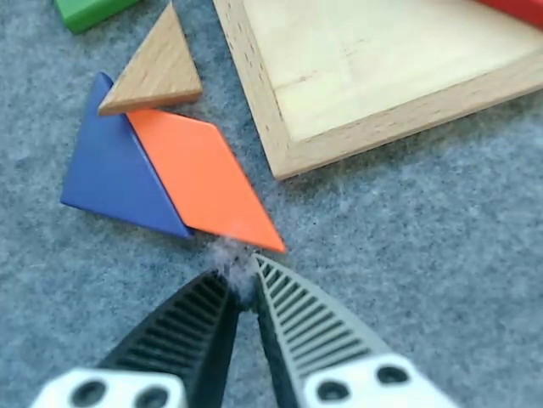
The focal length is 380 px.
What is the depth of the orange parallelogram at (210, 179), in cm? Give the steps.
Physical size ≈ 2.5 cm
Edge pixels: (172, 201), (238, 164)
Apparent size = √((238 − 172)² + (201 − 164)²) = 76 px
Depth = focal length × physical size ÷ apparent size = 380 × 2.5 ÷ 76 = 12.5 cm
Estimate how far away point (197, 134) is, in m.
0.13
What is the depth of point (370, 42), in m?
0.13
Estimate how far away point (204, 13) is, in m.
0.14
